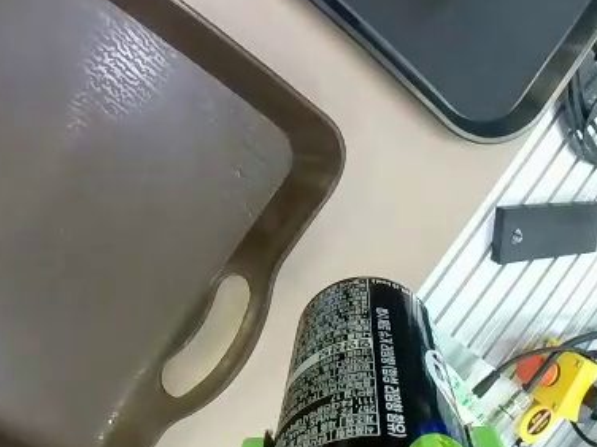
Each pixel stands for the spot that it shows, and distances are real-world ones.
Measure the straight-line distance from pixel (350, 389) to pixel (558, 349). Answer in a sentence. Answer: I get 0.58 m.
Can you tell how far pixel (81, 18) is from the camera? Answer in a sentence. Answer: That's 0.28 m.
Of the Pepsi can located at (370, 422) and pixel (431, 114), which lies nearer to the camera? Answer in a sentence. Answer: The nearer one is the Pepsi can located at (370, 422).
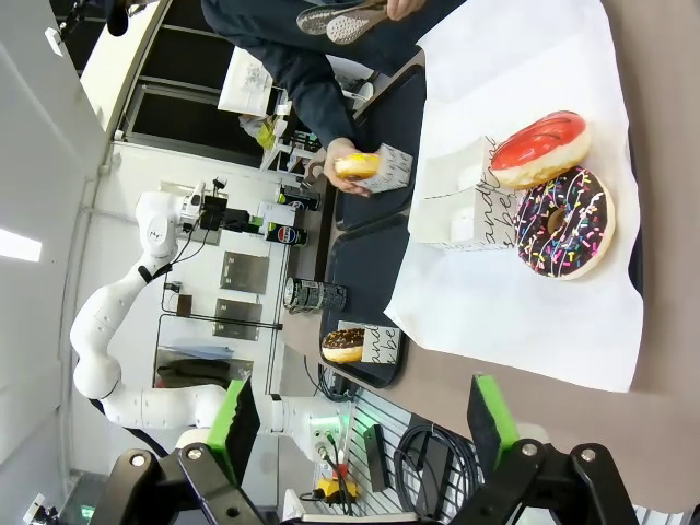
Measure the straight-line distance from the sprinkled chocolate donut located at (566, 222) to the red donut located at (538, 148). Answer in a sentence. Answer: I get 0.06 m.
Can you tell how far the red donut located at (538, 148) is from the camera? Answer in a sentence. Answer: That's 0.27 m.
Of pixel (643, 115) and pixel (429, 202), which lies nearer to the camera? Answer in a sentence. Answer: The nearer one is pixel (643, 115).
